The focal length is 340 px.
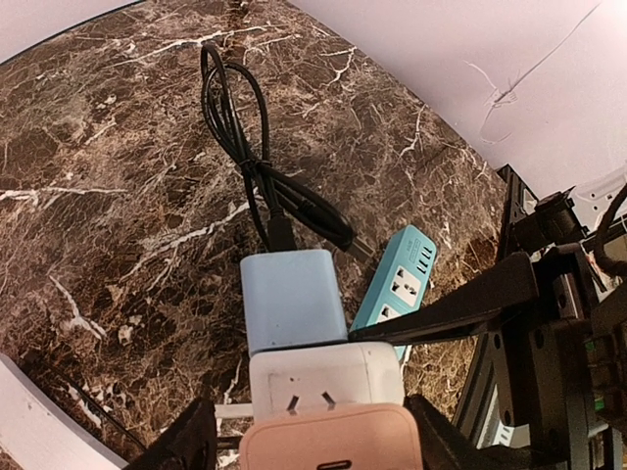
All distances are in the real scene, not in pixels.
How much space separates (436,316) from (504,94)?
0.640 metres

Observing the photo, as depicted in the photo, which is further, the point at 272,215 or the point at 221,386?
the point at 221,386

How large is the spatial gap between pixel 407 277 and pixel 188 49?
40.6cm

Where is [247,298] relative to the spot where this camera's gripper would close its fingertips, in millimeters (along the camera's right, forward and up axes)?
(-27, 45, 28)

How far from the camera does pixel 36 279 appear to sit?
21.7 centimetres

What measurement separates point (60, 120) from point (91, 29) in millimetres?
183

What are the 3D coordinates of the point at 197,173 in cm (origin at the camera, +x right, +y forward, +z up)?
(-10.9, 32.4, 6.3)

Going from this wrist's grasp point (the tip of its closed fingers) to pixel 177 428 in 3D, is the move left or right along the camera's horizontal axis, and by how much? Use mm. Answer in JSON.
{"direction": "left", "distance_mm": 34}

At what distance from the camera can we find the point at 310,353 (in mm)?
119

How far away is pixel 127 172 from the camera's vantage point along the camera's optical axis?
292 millimetres

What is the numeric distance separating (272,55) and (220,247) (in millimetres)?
326

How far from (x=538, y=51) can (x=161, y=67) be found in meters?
0.639

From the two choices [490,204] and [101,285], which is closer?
[101,285]

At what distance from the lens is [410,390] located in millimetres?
317

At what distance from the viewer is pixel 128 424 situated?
20.6cm

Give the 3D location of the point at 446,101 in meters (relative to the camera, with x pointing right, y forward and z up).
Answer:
(0.297, 0.628, 0.285)

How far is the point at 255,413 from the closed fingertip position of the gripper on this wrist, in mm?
28

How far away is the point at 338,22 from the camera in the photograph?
1.953 ft

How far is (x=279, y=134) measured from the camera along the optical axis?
0.392 m

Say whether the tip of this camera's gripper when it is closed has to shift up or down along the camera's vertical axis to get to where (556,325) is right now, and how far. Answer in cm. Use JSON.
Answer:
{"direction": "up", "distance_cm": 2.2}

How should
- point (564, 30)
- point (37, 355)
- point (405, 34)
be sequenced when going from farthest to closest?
1. point (405, 34)
2. point (564, 30)
3. point (37, 355)

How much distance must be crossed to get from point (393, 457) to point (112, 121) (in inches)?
14.73

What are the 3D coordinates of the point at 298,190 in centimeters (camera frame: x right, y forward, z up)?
(-0.4, 17.7, 2.4)

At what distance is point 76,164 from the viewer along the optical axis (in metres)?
0.272

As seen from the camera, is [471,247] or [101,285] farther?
[471,247]

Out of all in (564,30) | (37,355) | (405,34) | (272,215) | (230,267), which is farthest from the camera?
(405,34)

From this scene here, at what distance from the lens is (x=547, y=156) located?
589mm
